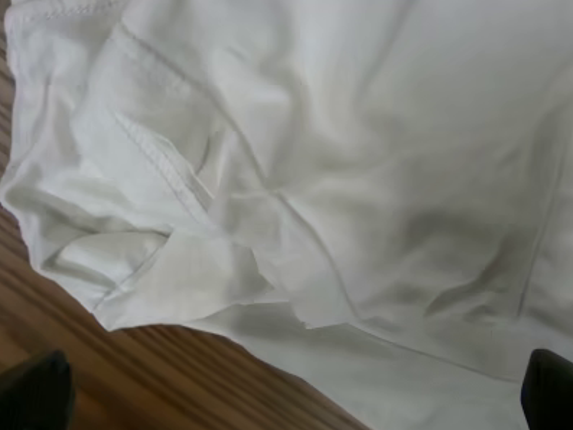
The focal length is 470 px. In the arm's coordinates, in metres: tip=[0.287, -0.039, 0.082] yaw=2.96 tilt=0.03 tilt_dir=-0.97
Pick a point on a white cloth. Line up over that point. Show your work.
White cloth: at (388, 160)
Spot straight below the gripper: (305, 191)
Error right in the picture ≈ 0.031 m
Error up in the picture ≈ 0.013 m
Picture right, in the arm's axes = (cos(yaw), sin(yaw)) = (cos(2.96), sin(2.96)) = (-0.984, 0.181)
Picture up, in the arm's axes = (-sin(yaw), cos(yaw)) = (-0.181, -0.984)
Move = error right * picture right + error up * picture up = 0.031 * (-0.984, 0.181) + 0.013 * (-0.181, -0.984) = (-0.033, -0.007) m
Target = tip + move = (0.287, -0.039) + (-0.033, -0.007) = (0.254, -0.046) m
Length of the move = sqrt((-0.033)^2 + (-0.007)^2) = 0.034 m
Lined up already (within 0.02 m)? 0.034 >= 0.02, so no
